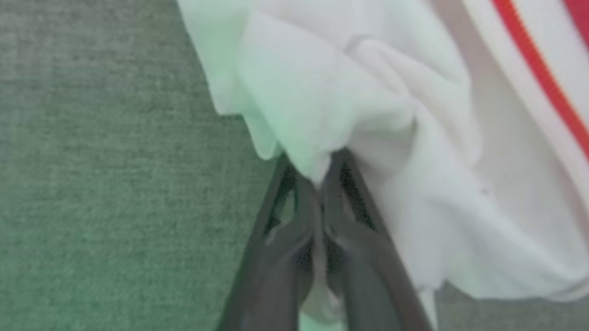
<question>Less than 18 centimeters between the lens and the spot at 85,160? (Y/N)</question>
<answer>Y</answer>
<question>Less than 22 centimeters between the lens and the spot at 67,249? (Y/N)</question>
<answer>Y</answer>
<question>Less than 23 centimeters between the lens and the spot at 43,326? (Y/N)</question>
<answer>Y</answer>
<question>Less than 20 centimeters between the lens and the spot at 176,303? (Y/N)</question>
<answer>Y</answer>
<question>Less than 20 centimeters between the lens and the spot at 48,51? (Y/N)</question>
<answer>Y</answer>
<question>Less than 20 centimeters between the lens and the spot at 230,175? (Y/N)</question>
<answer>Y</answer>
